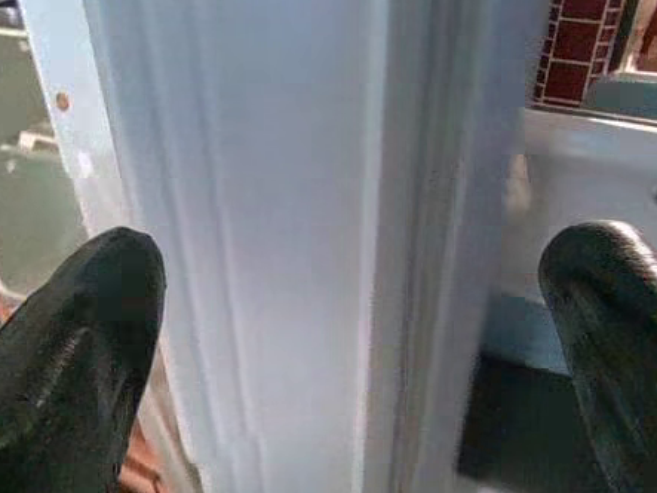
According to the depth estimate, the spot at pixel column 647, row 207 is 280 mm from the camera.
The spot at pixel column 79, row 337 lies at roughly 69 mm from the camera.
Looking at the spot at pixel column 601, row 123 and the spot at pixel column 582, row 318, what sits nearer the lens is the spot at pixel column 582, row 318.
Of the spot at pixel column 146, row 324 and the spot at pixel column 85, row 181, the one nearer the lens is the spot at pixel column 146, row 324.
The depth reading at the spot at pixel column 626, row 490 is 78 mm.
